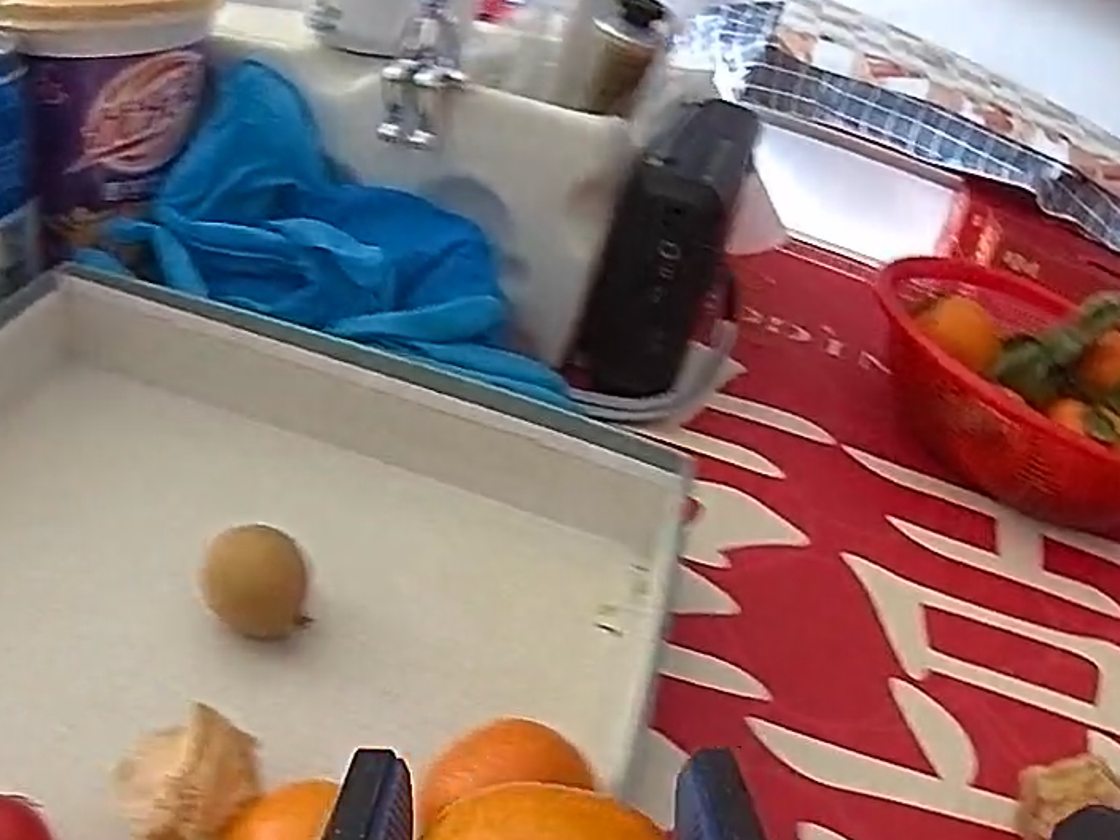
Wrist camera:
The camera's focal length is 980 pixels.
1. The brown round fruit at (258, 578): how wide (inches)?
In reality, the brown round fruit at (258, 578) is 1.0in wide.
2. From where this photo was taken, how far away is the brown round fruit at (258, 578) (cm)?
From the lens, the brown round fruit at (258, 578) is about 21.4cm away.
